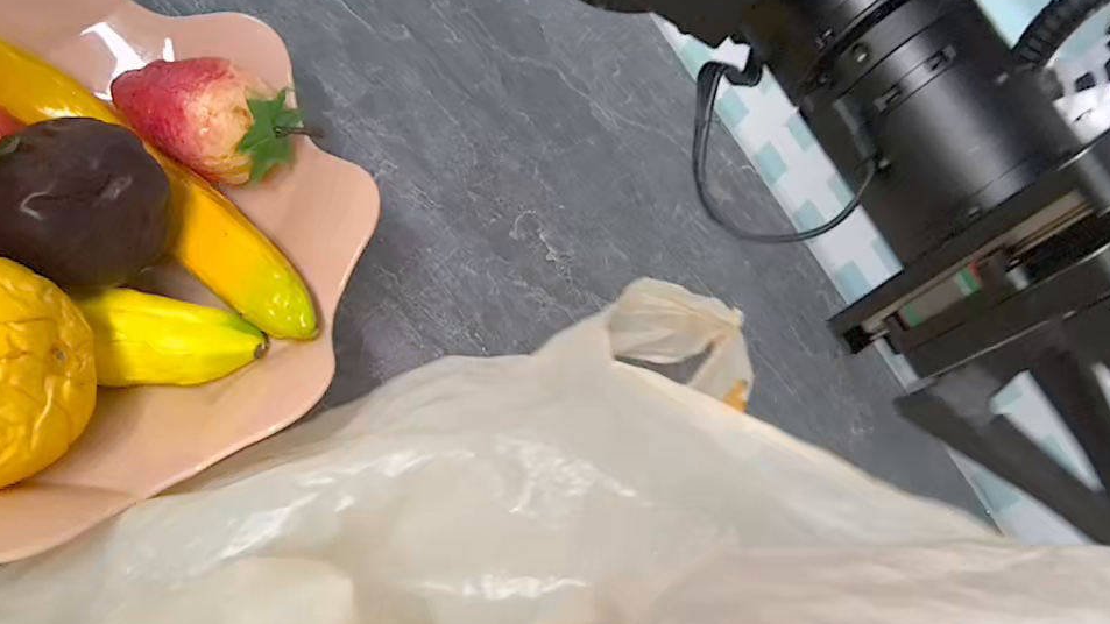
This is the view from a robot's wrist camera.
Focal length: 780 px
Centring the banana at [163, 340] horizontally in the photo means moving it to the right.
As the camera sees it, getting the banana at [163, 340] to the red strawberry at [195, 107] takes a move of 0.1 cm to the right, 8.6 cm up and 1.9 cm forward.
